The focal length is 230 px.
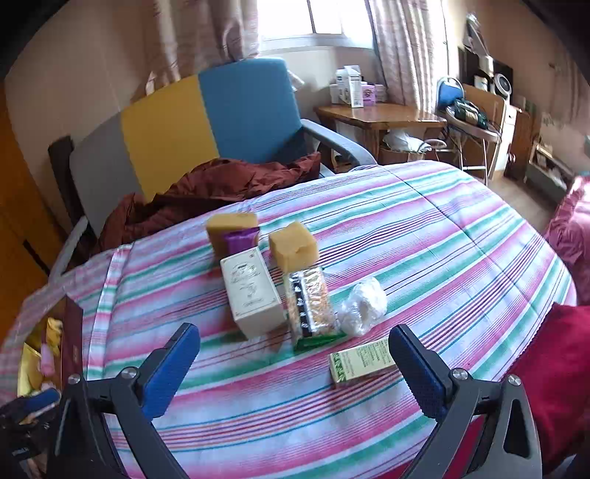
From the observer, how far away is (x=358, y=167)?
587 mm

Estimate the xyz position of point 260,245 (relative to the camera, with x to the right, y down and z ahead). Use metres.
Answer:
(-0.053, -0.021, 0.369)

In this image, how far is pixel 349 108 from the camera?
0.977 metres

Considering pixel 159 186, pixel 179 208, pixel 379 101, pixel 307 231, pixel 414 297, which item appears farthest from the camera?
pixel 379 101

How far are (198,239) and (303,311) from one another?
0.262m

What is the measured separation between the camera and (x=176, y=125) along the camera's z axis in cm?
72.5

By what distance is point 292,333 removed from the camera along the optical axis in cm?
24.9

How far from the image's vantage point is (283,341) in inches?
9.89

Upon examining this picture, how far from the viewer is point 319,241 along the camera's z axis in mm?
357

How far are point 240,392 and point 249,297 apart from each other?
0.107 m

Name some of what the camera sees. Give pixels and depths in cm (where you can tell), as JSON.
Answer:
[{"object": "small green box", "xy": [363, 363], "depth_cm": 18.9}, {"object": "white wrapped ball", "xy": [363, 306], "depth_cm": 23.2}, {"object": "wooden desk", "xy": [380, 114], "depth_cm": 83.9}, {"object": "cream box", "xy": [253, 290], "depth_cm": 24.6}, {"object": "maroon garment", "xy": [221, 191], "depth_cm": 54.1}, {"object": "red cushion", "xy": [552, 368]}]

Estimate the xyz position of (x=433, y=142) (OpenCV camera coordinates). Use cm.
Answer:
(62.9, -51.9, 77.7)

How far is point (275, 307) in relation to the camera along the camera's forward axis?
232mm

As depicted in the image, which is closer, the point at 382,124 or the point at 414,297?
the point at 414,297

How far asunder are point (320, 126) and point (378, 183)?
54.9 centimetres

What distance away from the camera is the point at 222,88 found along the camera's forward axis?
2.323 feet

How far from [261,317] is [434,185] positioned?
46.7 centimetres

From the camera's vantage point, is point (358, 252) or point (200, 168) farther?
point (200, 168)
